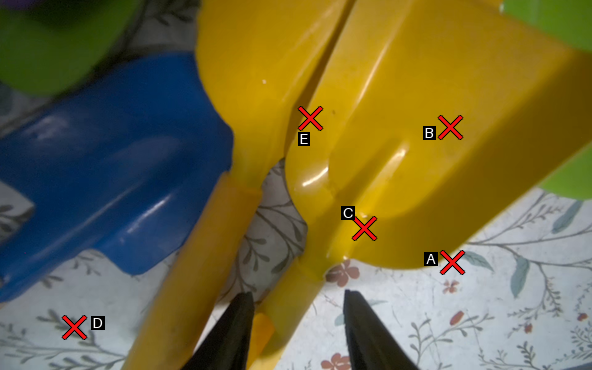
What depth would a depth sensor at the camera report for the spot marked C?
It's about 85 millimeters away.

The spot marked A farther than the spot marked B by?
Around 47 millimeters deeper.

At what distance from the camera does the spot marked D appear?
Roughly 93 millimeters.

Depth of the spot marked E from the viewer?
69 millimeters, roughly.

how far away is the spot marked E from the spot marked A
Close to 109 millimeters.

